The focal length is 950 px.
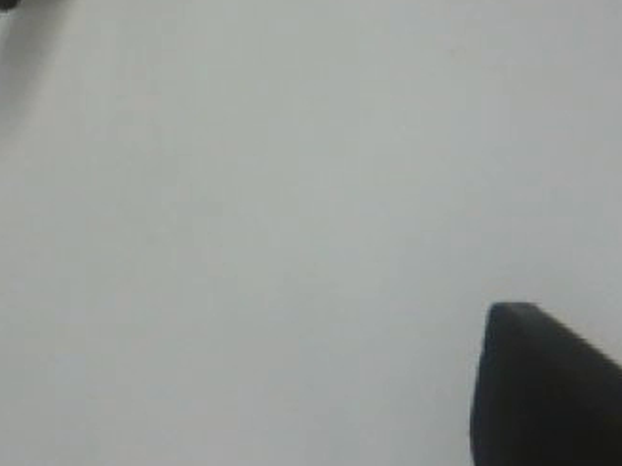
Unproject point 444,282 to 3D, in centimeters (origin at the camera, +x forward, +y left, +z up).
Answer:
(42.9, -5.7, -2.1)

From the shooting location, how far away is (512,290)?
42.9 cm

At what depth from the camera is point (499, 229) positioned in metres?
0.448

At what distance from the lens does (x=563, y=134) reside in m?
0.486

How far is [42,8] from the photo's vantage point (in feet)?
1.707

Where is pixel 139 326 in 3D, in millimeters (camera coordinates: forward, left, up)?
(403, 72, -39)

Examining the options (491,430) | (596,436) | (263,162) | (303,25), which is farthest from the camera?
(303,25)

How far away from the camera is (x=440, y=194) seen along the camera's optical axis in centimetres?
45.7

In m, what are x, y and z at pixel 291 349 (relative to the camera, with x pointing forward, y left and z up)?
(0.403, 0.008, -0.048)

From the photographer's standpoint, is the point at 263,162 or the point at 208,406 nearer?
the point at 208,406

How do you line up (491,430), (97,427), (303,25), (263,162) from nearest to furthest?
(491,430), (97,427), (263,162), (303,25)

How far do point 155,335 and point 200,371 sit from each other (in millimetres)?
25

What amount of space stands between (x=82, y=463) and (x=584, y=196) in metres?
0.256

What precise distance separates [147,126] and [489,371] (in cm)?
37.1

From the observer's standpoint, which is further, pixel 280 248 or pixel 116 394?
pixel 280 248

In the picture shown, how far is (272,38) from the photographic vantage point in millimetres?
516

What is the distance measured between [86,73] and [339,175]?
0.483 ft

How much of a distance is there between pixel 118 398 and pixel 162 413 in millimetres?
19

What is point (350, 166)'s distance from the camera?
0.464 m

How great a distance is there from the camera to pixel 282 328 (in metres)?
0.408

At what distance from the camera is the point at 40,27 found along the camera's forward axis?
51.0 cm

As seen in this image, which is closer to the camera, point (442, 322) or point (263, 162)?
point (442, 322)

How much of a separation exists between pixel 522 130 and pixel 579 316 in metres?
0.106
